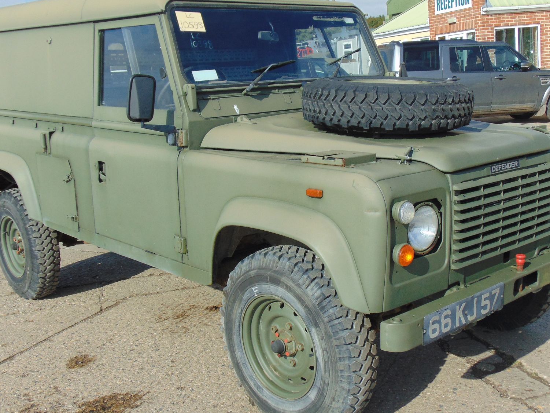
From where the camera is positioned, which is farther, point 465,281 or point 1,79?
point 1,79

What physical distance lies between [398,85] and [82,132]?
2237mm

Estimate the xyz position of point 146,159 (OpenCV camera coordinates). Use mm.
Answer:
(-748, -275, 3826)

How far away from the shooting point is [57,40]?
460 cm

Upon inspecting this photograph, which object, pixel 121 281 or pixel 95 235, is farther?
pixel 121 281

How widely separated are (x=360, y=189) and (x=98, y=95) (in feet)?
7.61

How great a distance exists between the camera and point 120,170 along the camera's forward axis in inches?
159

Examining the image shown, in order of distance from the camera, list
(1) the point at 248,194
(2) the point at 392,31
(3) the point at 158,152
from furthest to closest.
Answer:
(2) the point at 392,31 → (3) the point at 158,152 → (1) the point at 248,194

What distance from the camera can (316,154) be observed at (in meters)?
2.94

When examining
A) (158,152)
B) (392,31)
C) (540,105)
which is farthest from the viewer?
(392,31)

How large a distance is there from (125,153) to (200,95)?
2.10ft

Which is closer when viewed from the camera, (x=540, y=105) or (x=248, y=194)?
(x=248, y=194)

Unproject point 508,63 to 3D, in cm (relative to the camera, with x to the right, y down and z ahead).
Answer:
(510, -312, 1425)

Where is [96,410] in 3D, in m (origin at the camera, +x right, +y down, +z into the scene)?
(-0.95, 1.08, 3.50)

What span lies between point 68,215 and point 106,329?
835 millimetres

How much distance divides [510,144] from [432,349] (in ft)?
4.78

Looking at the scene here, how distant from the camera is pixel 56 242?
5076 mm

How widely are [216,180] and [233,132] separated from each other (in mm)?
358

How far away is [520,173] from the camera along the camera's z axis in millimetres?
3132

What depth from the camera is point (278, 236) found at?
11.2ft

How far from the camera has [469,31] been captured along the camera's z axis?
19.6 meters

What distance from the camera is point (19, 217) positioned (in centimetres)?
511

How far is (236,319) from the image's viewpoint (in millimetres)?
3250
